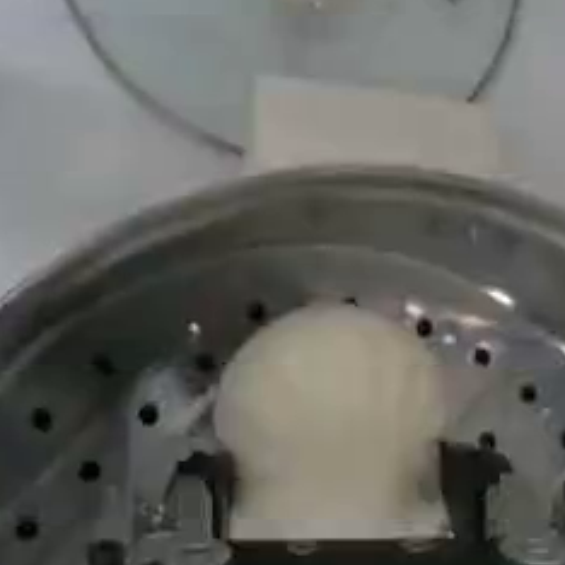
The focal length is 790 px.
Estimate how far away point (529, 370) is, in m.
0.282
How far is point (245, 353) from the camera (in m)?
0.223
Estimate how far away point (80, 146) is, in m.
0.421
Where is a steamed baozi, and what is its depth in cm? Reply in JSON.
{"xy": [327, 409], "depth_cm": 20.8}
